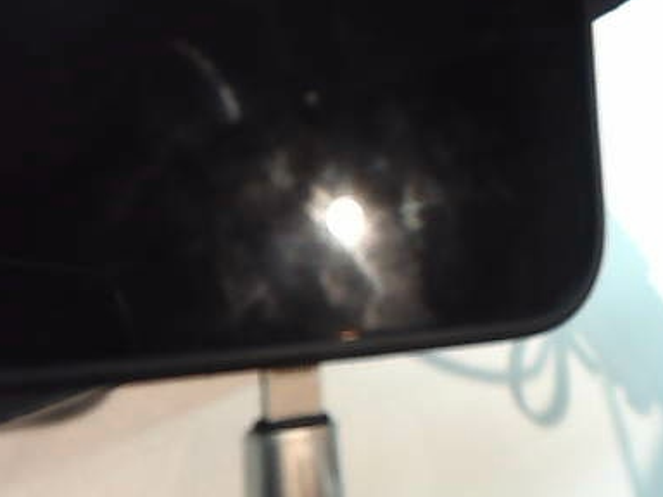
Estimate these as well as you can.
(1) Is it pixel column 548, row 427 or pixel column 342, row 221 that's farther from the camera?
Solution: Pixel column 548, row 427
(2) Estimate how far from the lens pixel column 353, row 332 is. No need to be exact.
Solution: 8cm
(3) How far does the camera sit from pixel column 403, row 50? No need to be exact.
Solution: 8cm
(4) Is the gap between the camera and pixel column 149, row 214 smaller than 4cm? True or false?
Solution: False
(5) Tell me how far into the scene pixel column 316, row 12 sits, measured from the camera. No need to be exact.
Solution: 8cm
